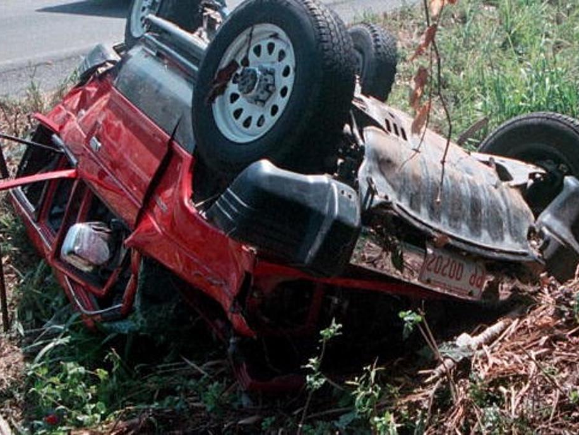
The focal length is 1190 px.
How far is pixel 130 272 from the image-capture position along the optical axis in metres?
5.48

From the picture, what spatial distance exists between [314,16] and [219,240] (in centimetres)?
95

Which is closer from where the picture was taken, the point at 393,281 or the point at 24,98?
the point at 393,281

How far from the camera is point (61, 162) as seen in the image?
641 centimetres

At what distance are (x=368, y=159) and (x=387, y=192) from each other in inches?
5.9

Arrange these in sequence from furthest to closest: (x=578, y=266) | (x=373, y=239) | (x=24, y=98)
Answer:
(x=24, y=98), (x=578, y=266), (x=373, y=239)

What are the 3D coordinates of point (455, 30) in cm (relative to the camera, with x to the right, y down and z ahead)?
(133, -150, 950)

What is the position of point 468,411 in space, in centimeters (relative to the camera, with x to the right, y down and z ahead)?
(67, 72, 441)

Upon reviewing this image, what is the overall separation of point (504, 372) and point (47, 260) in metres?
2.60

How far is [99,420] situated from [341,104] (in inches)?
63.5

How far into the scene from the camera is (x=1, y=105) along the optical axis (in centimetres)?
843

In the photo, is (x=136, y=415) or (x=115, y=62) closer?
(x=136, y=415)

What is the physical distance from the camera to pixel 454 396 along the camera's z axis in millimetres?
4450

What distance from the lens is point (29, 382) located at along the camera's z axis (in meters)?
5.28

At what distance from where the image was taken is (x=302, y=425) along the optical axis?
4492 mm

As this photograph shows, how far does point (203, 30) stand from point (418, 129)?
3217mm

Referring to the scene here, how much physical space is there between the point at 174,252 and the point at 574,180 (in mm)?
1883

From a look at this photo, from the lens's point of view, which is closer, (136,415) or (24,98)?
(136,415)

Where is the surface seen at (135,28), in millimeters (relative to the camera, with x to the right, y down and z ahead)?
(-927, -1134, 7146)

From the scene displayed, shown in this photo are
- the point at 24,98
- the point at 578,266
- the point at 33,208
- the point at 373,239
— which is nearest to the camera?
the point at 373,239

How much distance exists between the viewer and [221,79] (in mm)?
4912

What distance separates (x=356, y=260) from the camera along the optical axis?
4.35 m

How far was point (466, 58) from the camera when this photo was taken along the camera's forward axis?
8.80m
